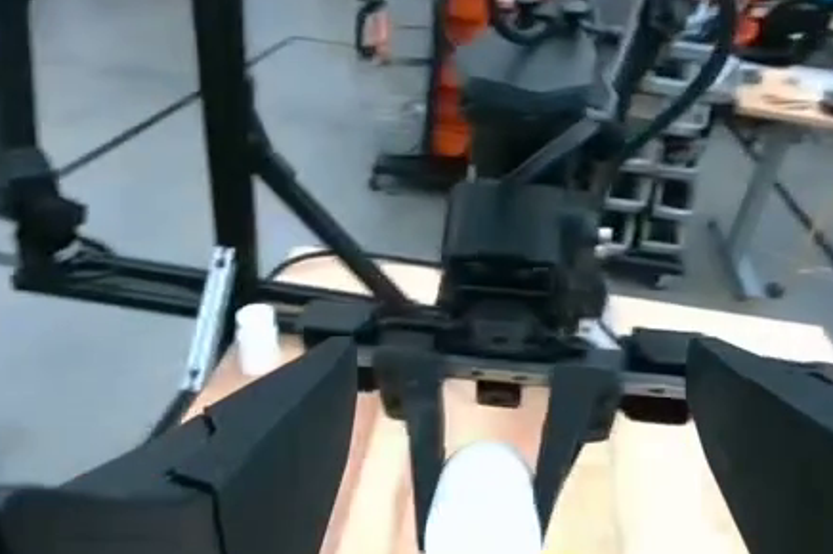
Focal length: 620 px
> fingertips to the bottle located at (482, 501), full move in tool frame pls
Left by 0.3 cm; down by 9.0 cm; forward by 6.4 cm
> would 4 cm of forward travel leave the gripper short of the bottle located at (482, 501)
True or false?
True
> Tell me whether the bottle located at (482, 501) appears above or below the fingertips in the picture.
Below
